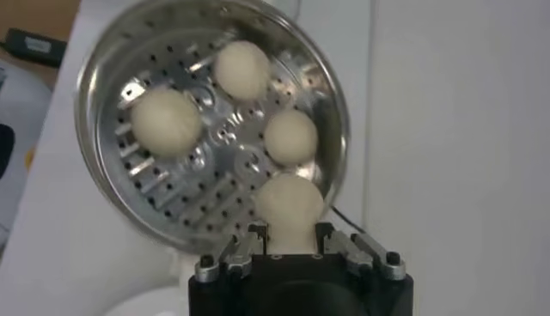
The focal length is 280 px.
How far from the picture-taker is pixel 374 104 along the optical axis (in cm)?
66.9

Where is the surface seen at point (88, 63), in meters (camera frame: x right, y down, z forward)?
(-0.181, -0.096, 0.269)

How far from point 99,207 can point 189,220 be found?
0.624ft

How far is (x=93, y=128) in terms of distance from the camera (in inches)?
11.25

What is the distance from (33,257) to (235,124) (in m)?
0.33

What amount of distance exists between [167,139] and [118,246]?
0.733 feet

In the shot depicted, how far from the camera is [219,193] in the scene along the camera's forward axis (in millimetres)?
356

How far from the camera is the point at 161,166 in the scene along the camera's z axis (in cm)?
33.3

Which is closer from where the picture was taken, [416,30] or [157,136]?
[157,136]

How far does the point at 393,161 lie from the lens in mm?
660

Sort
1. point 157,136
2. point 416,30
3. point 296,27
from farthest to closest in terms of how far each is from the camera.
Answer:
point 416,30 > point 296,27 > point 157,136

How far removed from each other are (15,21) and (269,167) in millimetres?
1282

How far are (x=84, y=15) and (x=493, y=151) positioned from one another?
1.03 m

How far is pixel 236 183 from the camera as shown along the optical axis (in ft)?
1.20

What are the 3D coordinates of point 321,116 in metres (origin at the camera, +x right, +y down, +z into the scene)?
(0.060, -0.063, 0.380)

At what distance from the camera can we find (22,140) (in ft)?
2.63

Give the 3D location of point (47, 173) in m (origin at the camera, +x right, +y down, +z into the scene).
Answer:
(-0.335, 0.014, 0.409)

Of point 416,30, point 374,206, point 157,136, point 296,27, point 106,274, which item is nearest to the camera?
point 157,136

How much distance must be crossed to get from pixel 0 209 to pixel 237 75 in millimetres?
852

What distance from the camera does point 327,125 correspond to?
37.3 centimetres

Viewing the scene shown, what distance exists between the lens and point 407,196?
2.199 feet

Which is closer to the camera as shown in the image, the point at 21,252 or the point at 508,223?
the point at 21,252

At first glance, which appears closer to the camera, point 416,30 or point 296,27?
point 296,27
